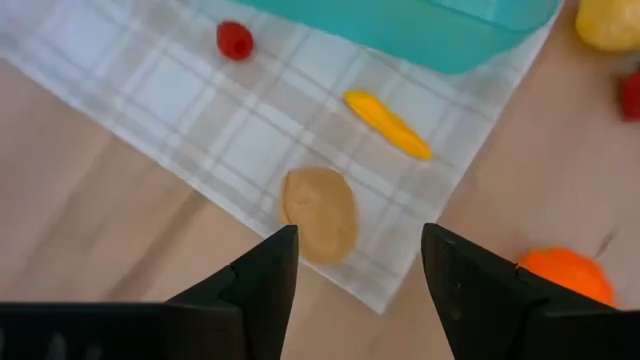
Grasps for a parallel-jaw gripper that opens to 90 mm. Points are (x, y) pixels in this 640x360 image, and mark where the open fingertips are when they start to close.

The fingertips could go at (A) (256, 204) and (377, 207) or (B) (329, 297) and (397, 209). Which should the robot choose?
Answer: A

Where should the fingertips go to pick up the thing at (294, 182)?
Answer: [[265, 231], [370, 223]]

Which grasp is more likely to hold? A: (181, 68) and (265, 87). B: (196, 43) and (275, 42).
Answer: B

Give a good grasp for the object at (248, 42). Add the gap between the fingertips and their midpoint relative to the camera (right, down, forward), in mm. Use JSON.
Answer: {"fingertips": [[202, 54], [268, 34]], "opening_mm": 45, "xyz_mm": [-57, -91, 210]}

